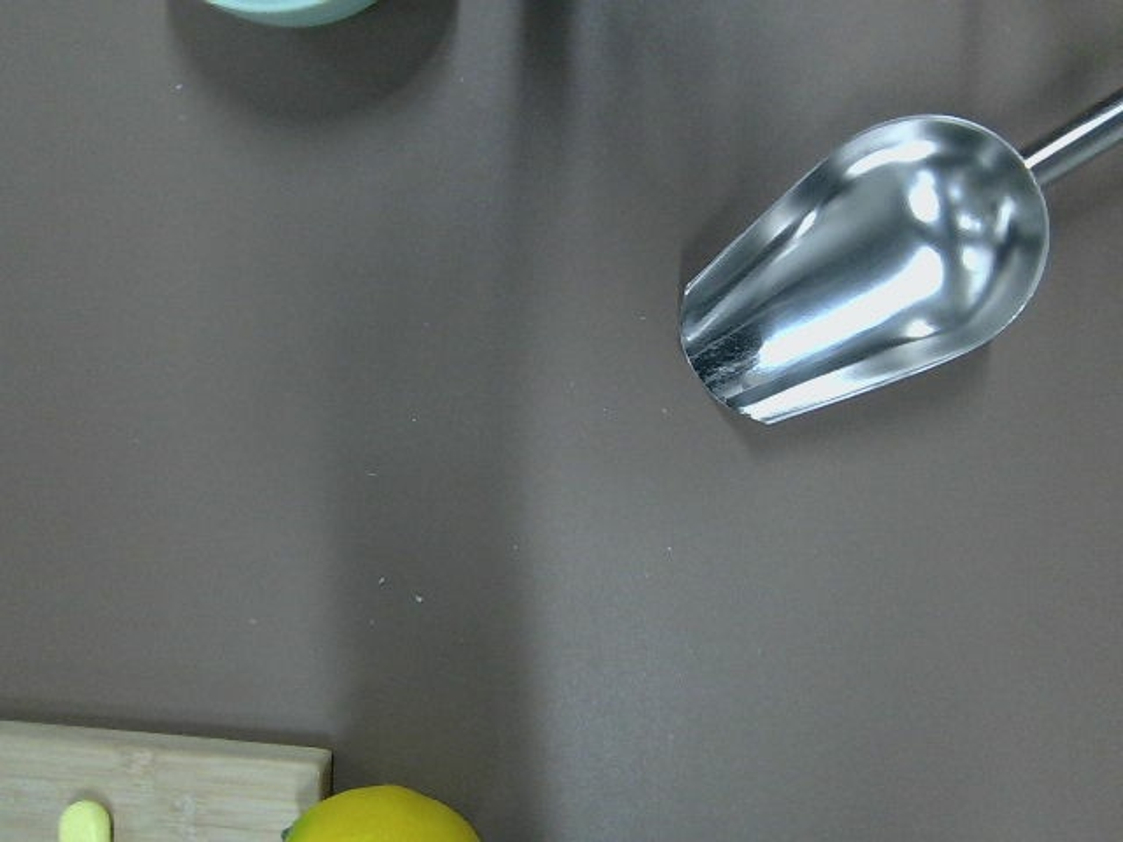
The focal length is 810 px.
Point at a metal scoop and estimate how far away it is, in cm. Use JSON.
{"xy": [895, 262], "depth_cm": 33.7}
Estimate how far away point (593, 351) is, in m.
0.37
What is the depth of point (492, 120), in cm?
37.2
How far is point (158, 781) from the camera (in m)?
0.37
